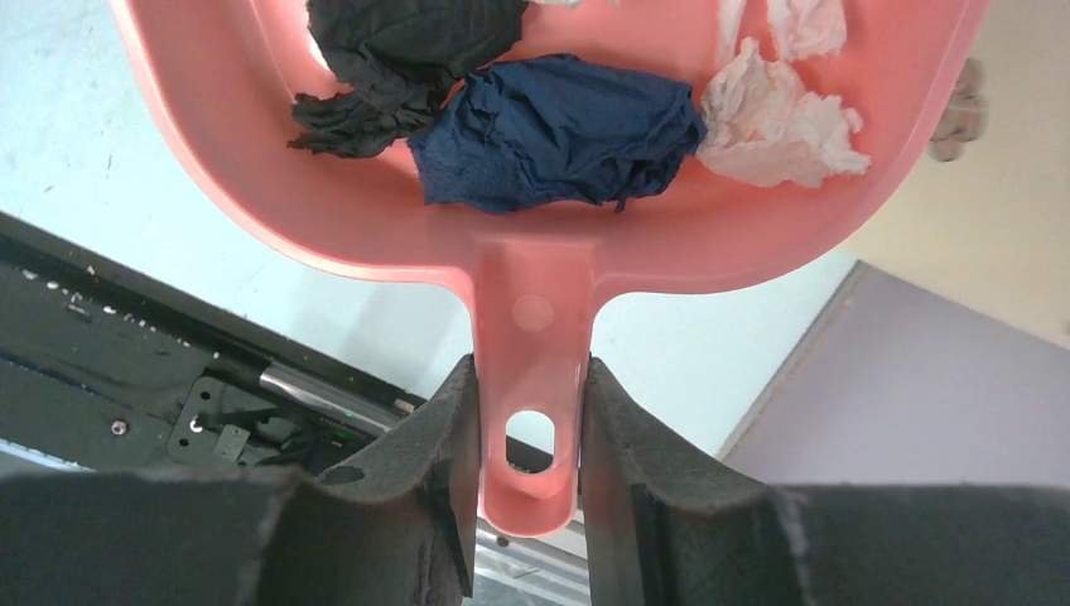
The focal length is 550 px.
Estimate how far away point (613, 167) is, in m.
0.117
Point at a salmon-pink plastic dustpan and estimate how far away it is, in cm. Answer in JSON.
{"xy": [536, 265], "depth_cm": 11.7}
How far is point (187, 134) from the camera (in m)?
0.097
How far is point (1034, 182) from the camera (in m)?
0.155
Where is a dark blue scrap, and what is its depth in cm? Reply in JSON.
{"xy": [559, 126], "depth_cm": 10.8}
